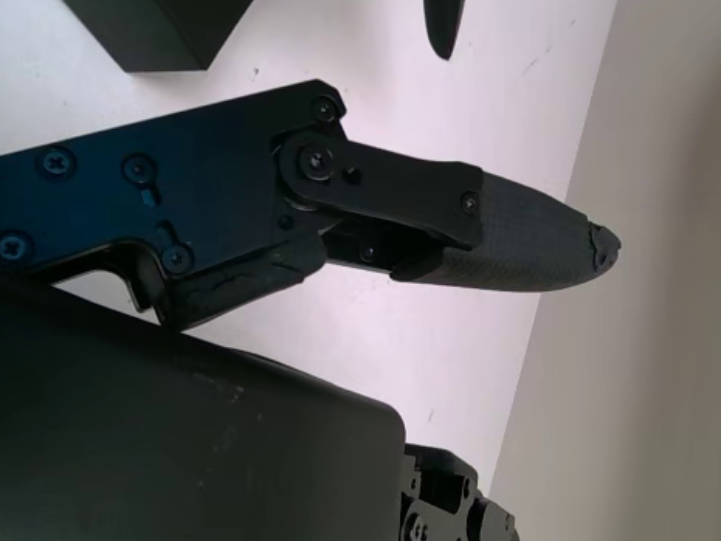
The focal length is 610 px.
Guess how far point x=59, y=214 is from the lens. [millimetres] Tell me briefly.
It's roughly 72 millimetres from the lens.

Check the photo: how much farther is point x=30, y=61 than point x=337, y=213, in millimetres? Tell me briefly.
104 millimetres behind.

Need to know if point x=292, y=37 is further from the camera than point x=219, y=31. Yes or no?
Yes

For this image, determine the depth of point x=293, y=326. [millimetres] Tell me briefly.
324 millimetres or so.

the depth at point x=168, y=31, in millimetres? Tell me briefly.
Depth: 198 millimetres.

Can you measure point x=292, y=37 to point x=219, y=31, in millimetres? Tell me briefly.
Close to 101 millimetres.

